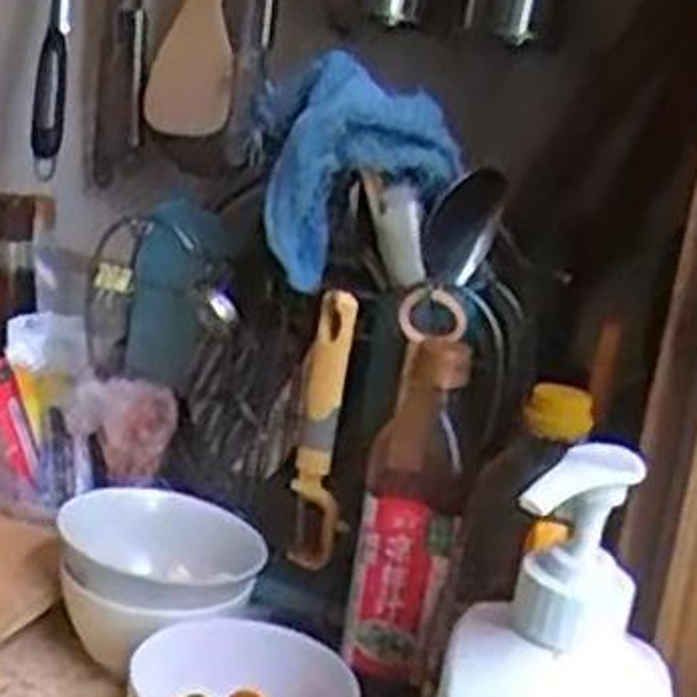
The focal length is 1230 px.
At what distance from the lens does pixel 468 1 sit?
2.721 feet

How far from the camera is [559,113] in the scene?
90.2cm

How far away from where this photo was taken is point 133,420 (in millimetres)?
853

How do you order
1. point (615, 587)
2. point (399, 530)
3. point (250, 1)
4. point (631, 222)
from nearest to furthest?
point (615, 587), point (399, 530), point (631, 222), point (250, 1)

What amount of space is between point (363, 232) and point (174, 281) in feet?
0.55

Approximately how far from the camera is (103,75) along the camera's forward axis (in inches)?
39.70

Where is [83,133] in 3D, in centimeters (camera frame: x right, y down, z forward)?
(-22.5, -18.2, 102.8)

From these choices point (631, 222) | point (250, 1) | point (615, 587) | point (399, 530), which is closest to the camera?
point (615, 587)

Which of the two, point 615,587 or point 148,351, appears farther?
point 148,351

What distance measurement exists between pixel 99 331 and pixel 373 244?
246 mm

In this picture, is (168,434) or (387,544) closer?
(387,544)

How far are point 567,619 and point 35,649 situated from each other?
1.514 feet

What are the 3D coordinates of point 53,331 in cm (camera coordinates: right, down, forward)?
(-22.7, -1.3, 93.2)

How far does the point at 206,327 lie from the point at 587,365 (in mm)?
253

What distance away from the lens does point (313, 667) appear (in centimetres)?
72.4

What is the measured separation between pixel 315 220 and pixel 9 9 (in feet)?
1.46

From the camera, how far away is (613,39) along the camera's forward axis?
91.9 centimetres

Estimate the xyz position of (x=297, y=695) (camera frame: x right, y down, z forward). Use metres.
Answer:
(-0.030, 0.202, 0.718)

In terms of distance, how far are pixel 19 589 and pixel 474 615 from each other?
16.22 inches

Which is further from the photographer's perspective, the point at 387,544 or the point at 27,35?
the point at 27,35

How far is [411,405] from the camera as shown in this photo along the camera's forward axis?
2.519 ft

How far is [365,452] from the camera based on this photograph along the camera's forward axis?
791 millimetres

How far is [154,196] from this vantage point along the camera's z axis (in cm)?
99.4
